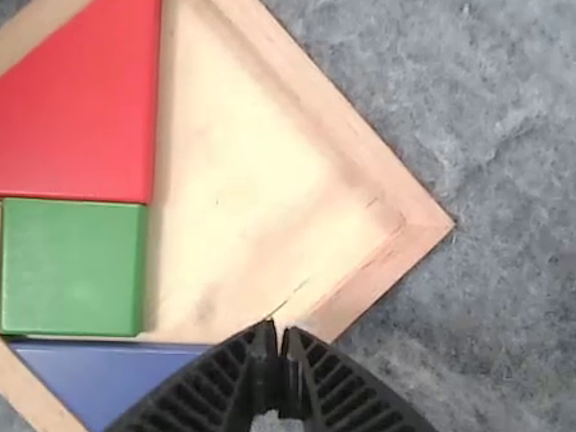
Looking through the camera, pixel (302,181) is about 17.0 cm away.
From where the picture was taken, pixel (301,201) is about 17.0 cm away.
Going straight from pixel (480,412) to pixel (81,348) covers 11.7 cm.
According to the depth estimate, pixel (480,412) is 17.1 cm from the camera.
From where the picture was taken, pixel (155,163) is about 16.9 cm away.
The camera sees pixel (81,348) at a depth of 15.9 cm.
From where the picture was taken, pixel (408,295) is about 17.2 cm away.
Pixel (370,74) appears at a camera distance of 17.4 cm.
